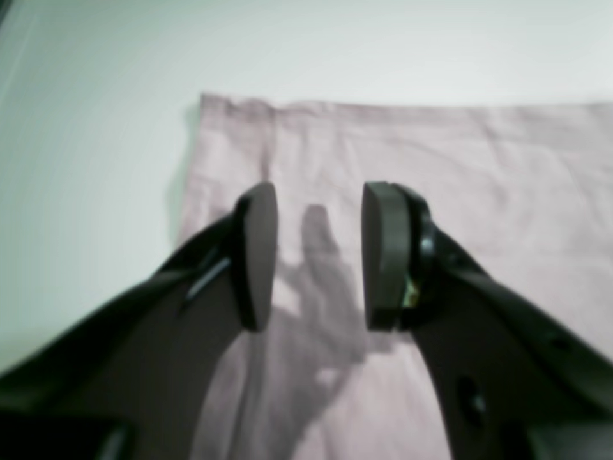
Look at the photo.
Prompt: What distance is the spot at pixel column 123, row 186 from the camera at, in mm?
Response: 263 mm

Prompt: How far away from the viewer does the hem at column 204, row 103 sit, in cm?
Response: 27.3 cm

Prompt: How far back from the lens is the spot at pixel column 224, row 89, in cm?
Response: 27.3 cm

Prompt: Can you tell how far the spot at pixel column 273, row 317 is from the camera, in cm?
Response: 20.8 cm

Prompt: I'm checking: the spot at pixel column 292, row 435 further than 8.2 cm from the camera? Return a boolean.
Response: True

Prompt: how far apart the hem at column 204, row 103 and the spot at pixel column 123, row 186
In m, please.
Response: 0.086 m

